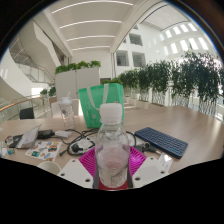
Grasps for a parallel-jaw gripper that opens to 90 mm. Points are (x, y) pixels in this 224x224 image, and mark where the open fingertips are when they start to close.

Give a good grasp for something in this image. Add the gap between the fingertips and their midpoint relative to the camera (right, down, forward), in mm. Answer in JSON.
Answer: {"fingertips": [[72, 154], [80, 145]], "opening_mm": 62, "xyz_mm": [-143, 151, 305]}

